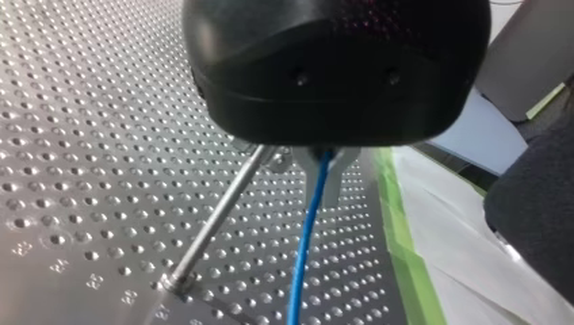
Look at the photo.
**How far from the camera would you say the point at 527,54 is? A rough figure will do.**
around 49 in

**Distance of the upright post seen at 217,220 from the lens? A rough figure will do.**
around 9 in

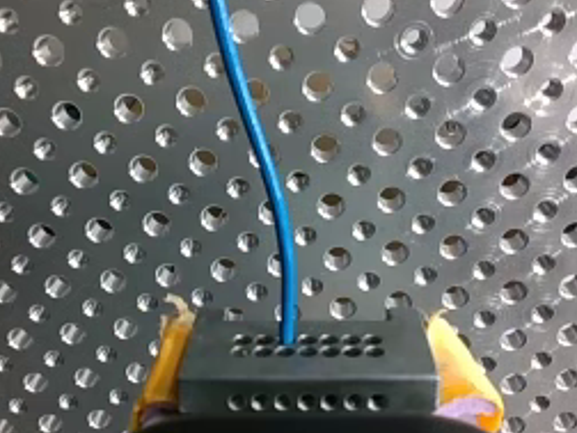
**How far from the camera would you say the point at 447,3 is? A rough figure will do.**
around 8 in

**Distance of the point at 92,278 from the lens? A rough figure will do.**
around 10 in

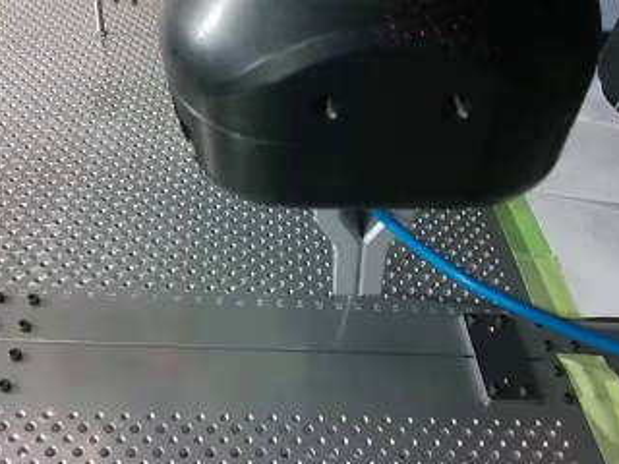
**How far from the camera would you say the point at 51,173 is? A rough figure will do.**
around 26 in

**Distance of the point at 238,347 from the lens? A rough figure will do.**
around 21 in

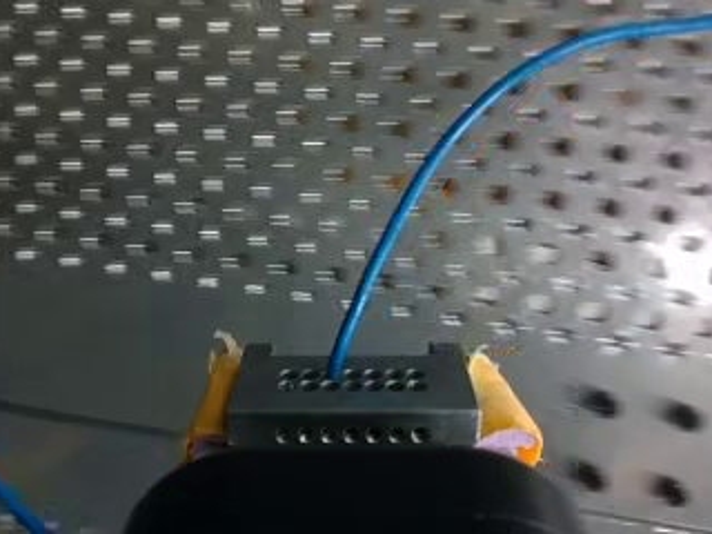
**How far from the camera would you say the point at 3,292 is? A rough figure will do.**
around 11 in

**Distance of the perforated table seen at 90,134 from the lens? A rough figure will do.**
around 11 in

